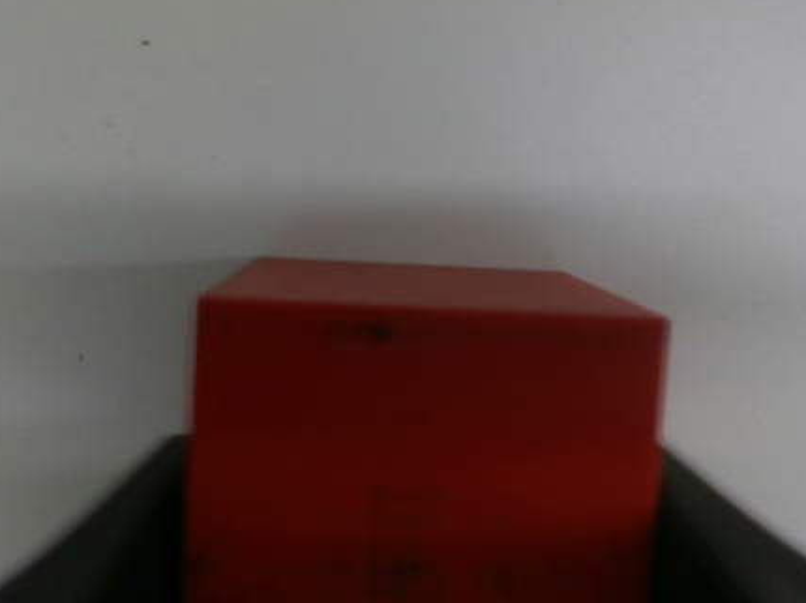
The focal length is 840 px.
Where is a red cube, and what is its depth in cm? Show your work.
Position in the image: (422, 435)
Opposite edges: (194, 430), (658, 450)
Size in the image = sqrt((658 - 194)^2 + (450 - 430)^2) = 464 px
True size ≈ 5.3 cm
Distance from the camera = focal length * true size / size in the image = 840 * 5.3 / 464 = 9.6 cm
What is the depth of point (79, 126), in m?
0.14
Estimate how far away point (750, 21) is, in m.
0.14
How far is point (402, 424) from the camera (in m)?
0.10
